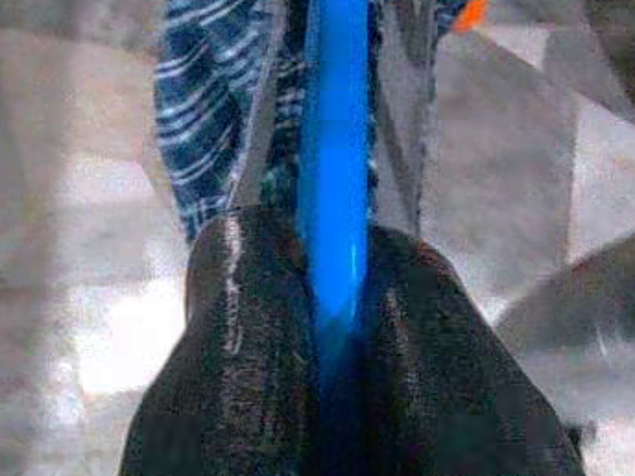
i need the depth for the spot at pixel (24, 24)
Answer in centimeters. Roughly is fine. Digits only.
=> 116
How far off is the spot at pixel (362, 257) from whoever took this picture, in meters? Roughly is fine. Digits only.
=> 0.08
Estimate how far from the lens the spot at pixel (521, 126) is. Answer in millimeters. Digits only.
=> 1176
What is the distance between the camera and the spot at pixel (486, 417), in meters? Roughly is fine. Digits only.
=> 0.06
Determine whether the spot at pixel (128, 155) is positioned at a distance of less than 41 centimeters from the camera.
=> nope
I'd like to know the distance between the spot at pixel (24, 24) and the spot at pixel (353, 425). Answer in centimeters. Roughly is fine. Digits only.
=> 124
